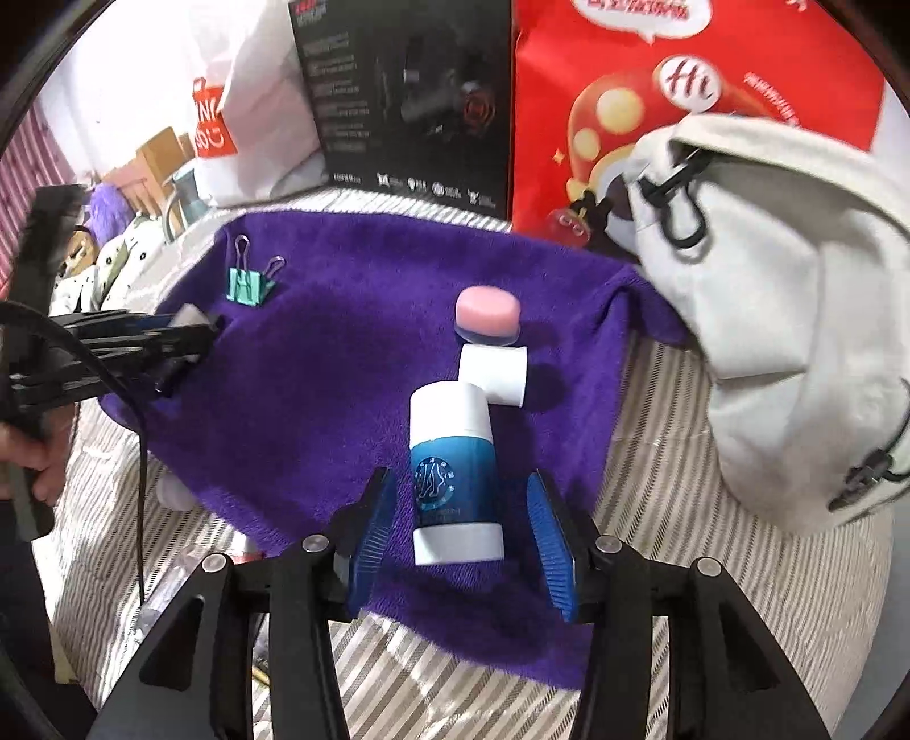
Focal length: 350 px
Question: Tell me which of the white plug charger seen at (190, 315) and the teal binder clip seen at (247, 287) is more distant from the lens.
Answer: The teal binder clip

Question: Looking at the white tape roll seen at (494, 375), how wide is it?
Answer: 3.1 cm

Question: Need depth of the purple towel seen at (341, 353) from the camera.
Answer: 20.5 cm

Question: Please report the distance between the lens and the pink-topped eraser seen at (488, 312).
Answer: 17.2 cm

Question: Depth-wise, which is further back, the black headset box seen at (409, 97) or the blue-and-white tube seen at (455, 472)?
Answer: The black headset box

